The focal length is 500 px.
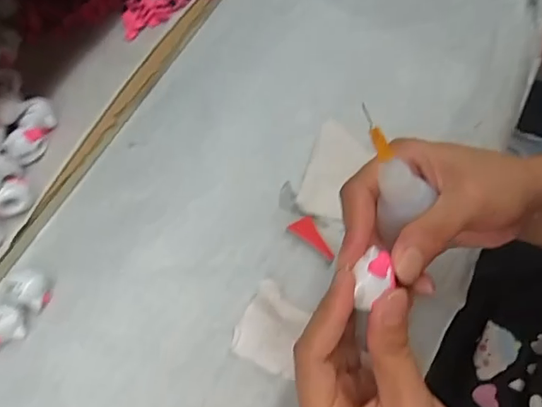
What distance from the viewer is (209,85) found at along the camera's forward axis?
0.382m

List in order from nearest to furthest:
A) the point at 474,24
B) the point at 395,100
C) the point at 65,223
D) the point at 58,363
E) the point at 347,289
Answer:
the point at 347,289, the point at 58,363, the point at 65,223, the point at 395,100, the point at 474,24

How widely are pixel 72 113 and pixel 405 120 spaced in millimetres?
263

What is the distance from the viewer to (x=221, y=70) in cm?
38.9

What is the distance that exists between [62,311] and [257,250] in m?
0.124

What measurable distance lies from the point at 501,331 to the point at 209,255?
208 mm

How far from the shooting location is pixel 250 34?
41.3cm

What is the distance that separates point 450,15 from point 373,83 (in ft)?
0.350

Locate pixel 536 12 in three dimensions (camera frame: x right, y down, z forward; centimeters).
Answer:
(22.7, -16.3, 42.6)

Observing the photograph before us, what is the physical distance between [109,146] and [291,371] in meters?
0.200

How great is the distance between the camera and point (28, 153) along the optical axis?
12.97 inches

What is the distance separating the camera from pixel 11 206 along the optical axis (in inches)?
12.01

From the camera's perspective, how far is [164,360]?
11.38 inches

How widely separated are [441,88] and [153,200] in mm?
235

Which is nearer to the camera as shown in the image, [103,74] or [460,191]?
[460,191]

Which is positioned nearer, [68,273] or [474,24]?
[68,273]

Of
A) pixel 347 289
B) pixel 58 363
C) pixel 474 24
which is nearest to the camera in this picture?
pixel 347 289

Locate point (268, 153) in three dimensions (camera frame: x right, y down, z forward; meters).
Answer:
(-0.002, -0.036, 0.356)

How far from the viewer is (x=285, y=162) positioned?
1.145ft

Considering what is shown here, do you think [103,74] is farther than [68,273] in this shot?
Yes

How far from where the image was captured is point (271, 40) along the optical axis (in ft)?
1.353

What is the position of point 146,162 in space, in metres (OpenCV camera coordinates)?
(-0.089, -0.029, 0.353)

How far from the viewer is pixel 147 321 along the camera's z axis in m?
0.301
